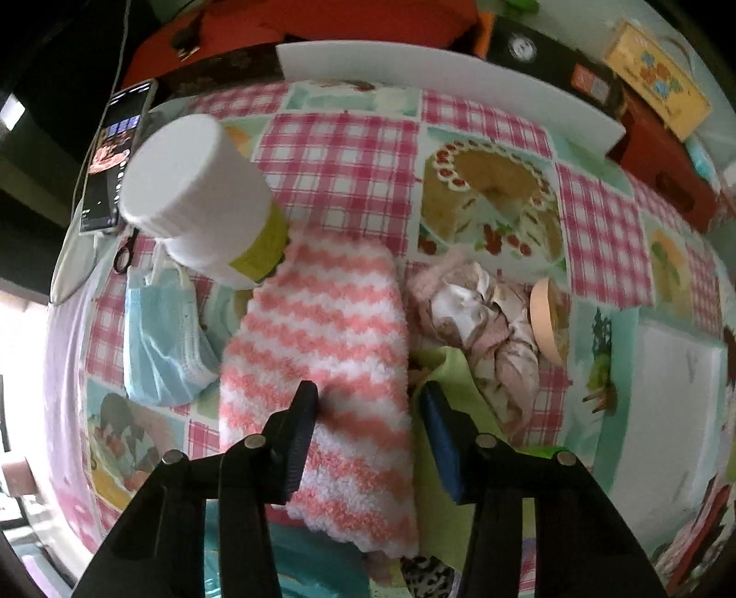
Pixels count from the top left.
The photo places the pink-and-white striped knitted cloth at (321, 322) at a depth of 0.148m.
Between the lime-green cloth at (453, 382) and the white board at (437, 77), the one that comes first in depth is the lime-green cloth.
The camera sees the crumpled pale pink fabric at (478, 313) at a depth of 0.136m.
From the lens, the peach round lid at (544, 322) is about 0.124m away.
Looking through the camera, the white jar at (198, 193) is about 0.073m away.
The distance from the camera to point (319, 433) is 0.108m.
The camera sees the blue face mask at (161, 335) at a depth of 0.136m.
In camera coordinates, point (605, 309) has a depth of 0.159m.
